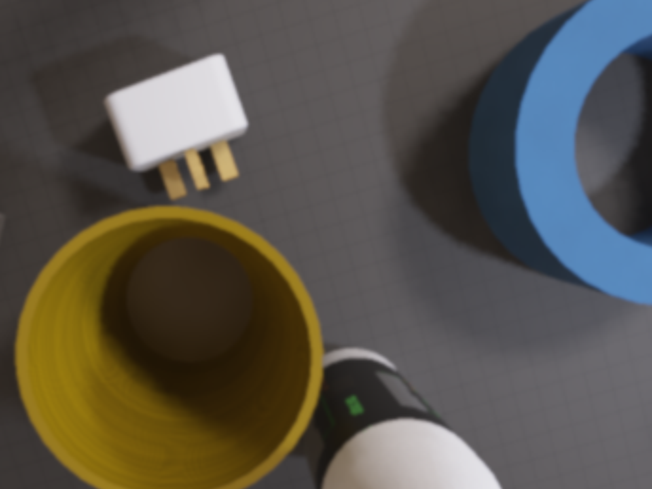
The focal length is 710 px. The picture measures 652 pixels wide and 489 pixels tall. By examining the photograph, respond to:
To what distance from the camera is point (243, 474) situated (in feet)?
0.63

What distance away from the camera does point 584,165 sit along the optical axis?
0.31m

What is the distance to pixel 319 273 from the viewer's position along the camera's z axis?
30.0cm

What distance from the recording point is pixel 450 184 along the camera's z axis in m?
0.30

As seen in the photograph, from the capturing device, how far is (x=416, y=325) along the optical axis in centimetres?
30.7

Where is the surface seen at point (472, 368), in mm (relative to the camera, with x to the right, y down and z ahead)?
(62, 53, 312)

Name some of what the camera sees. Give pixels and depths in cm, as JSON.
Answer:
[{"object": "plug", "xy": [179, 122], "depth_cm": 24.9}, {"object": "cup", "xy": [169, 357], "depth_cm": 29.0}]

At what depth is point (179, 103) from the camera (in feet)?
0.82

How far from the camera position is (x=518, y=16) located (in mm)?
303

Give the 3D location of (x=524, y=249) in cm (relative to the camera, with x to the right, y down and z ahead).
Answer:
(7.6, 0.2, 28.9)

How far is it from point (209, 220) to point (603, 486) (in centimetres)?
23.4

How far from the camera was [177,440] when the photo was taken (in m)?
0.22
